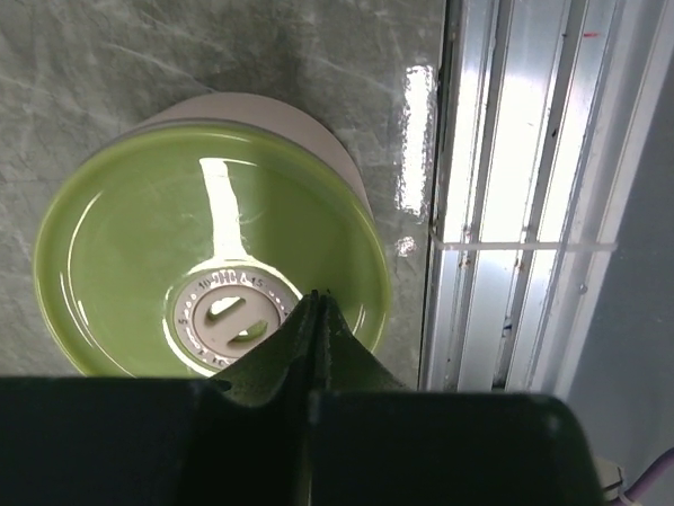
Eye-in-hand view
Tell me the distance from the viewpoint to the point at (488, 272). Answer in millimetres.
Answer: 229 millimetres.
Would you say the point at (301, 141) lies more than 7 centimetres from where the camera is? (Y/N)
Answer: Y.
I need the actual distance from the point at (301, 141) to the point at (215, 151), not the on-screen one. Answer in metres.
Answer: 0.027 metres.
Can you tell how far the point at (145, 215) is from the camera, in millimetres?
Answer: 135 millimetres.
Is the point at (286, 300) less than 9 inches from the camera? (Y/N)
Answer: Y.
